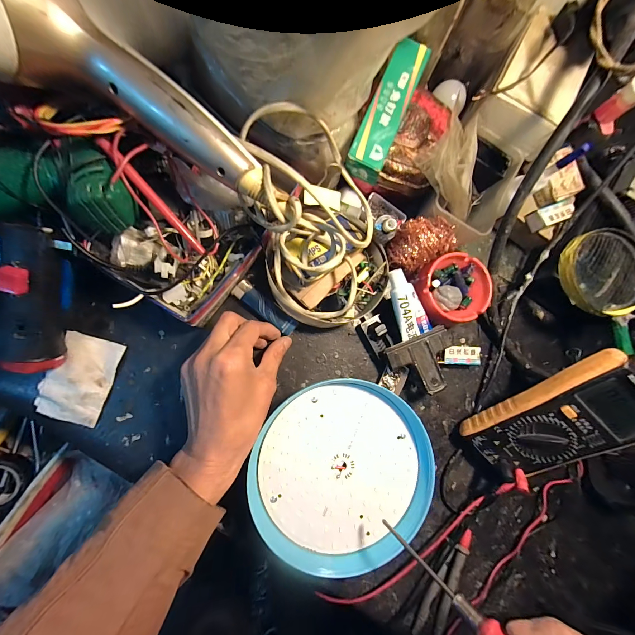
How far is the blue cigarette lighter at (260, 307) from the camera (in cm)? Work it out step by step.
Endpoints: (236, 286), (292, 333)
Actual size ≈ 8.4 cm
Size in pixels = √((292 − 236)² + (333 − 286)²) = 73 px
Focal length ≈ 280 px
Distance = focal length × actual size ÷ size in pixels = 280 × 8.4 ÷ 73 = 32.2 cm
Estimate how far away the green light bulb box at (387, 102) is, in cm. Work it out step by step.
Endpoints: (415, 41), (357, 179)
Actual size ≈ 15.0 cm
Size in pixels = √((415 − 357)² + (179 − 41)²) = 150 px
Distance = focal length × actual size ÷ size in pixels = 280 × 15.0 ÷ 150 = 28.0 cm
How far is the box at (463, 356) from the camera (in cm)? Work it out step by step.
Endpoints: (442, 354), (481, 356)
Actual size ≈ 4.8 cm
Size in pixels = √((481 − 442)² + (356 − 354)²) = 39 px
Distance = focal length × actual size ÷ size in pixels = 280 × 4.8 ÷ 39 = 34.5 cm
